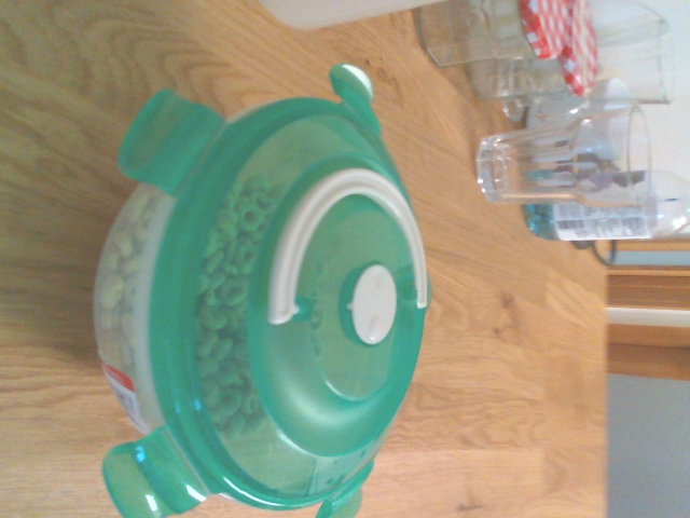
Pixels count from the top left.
range to the point at (424, 193) (mm): 527
the point at (633, 291) z-depth (mm): 1777
the point at (460, 336) distance from the point at (625, 281) (mm): 1401
deeper of the point at (483, 336) and the point at (43, 24): point at (483, 336)
dist the point at (483, 336) to the point at (43, 24) (mm): 459
depth reading for the point at (625, 281) (mm): 1807
